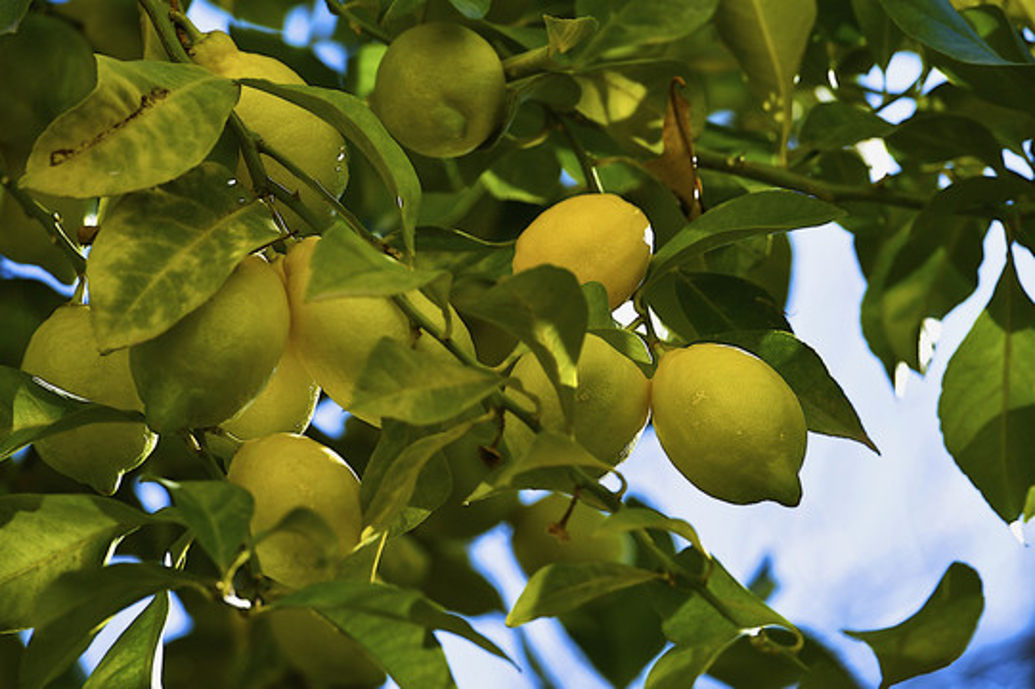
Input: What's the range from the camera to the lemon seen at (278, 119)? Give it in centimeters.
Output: It's 82.4 cm away.
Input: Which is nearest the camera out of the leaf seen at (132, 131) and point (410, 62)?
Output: The leaf seen at (132, 131).
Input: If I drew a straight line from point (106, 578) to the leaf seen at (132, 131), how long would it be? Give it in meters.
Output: Just about 0.160 m.
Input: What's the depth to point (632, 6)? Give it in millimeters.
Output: Somewhere near 981 mm.
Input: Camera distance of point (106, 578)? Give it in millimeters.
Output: Somewhere near 698 mm.
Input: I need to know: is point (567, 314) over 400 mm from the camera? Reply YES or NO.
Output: YES
